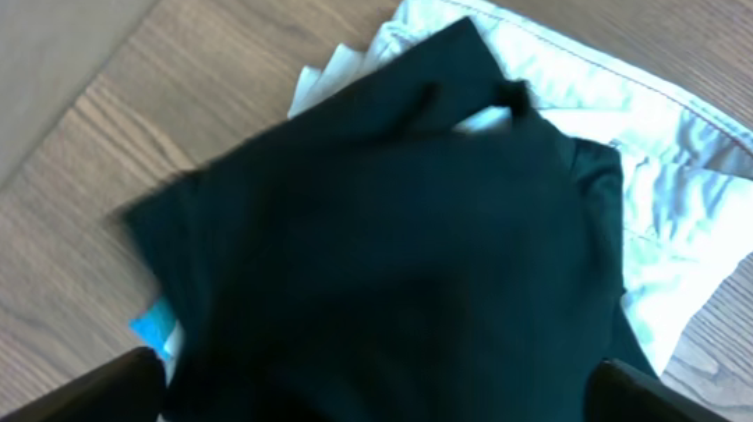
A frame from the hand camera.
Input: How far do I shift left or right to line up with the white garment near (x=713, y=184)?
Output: 15.2 centimeters right
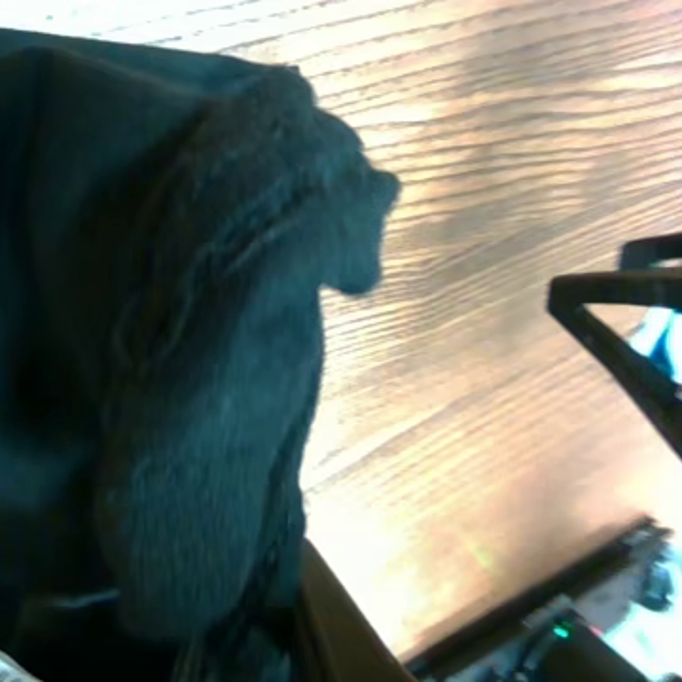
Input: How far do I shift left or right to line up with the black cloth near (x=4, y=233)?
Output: 7.7 centimeters left
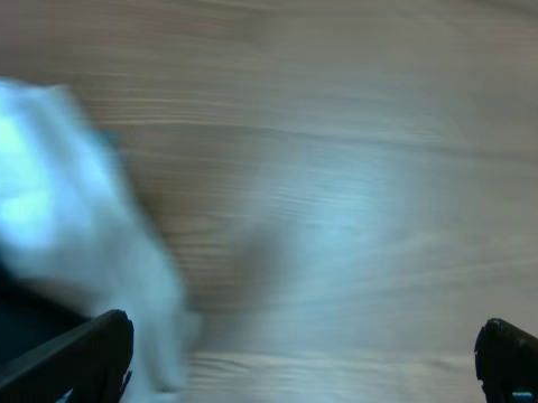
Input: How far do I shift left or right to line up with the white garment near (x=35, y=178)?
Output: 16.9 centimeters left
